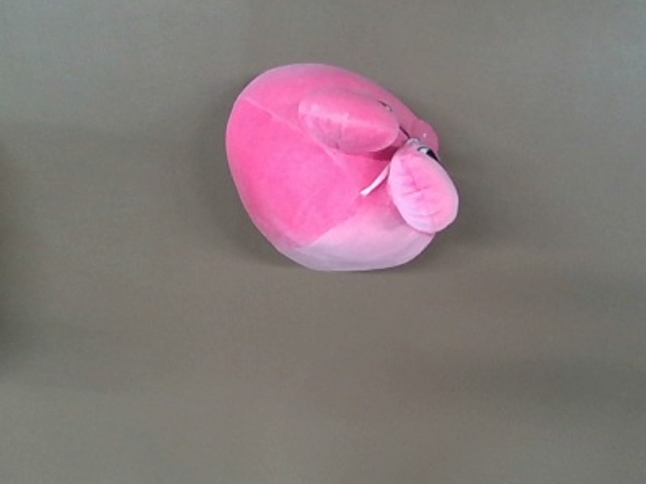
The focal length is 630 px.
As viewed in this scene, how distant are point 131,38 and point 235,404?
0.359 m

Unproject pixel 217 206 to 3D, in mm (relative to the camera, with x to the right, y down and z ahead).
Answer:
(-97, -33, 594)

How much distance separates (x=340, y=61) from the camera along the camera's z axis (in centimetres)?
56.2

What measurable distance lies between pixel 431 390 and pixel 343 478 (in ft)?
0.449

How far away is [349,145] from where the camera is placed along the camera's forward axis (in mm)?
394

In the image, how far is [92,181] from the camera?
0.593m

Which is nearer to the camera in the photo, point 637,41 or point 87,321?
point 637,41

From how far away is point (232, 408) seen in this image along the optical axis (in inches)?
25.19

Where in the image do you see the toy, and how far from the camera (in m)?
(333, 168), 0.426 m

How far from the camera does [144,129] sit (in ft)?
1.906

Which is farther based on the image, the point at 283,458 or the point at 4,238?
the point at 283,458

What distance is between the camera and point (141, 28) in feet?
1.844

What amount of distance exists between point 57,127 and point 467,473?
0.528m

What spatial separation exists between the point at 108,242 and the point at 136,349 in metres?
0.111

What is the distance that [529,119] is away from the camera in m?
0.568

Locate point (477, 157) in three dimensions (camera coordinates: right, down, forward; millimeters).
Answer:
(140, -76, 576)

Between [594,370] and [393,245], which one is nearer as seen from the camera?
[393,245]

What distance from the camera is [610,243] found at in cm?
58.9
